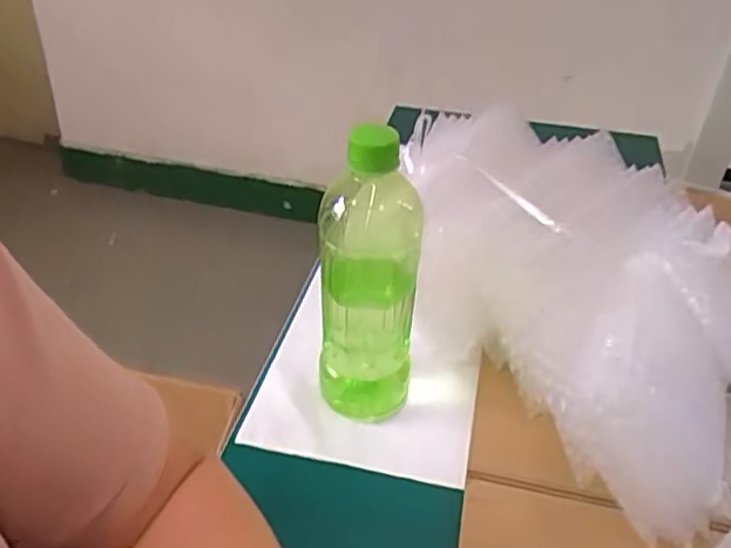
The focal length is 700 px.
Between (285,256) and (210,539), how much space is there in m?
1.375

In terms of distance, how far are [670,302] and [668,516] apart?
0.125 metres

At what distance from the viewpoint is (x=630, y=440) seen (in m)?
0.386

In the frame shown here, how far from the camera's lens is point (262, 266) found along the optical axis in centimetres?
174.2

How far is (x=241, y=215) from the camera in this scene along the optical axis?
1746 mm

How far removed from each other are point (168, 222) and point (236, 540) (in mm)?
1563

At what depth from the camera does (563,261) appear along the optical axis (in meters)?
0.452

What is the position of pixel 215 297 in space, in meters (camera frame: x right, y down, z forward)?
(-0.388, 0.061, 1.804)

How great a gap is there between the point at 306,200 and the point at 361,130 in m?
1.216

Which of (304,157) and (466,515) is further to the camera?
(304,157)

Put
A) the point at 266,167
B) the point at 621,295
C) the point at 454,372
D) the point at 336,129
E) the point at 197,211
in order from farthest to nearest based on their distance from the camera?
1. the point at 197,211
2. the point at 266,167
3. the point at 336,129
4. the point at 454,372
5. the point at 621,295

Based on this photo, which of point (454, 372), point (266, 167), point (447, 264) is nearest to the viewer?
point (447, 264)

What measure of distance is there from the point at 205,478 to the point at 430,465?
0.158 meters

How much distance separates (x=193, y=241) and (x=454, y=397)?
1405 millimetres

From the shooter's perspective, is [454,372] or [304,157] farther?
[304,157]

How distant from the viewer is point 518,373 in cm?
47.6

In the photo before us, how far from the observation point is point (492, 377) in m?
0.504

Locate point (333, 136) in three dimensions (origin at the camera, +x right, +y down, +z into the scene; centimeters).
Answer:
(-6.4, -27.6, 140.4)

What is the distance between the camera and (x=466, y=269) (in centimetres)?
47.0

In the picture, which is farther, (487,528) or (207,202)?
(207,202)

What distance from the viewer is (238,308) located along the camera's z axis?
5.876 feet

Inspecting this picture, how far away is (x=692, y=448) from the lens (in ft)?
1.289

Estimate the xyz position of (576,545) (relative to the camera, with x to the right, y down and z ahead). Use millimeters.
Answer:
(132, 170, 436)
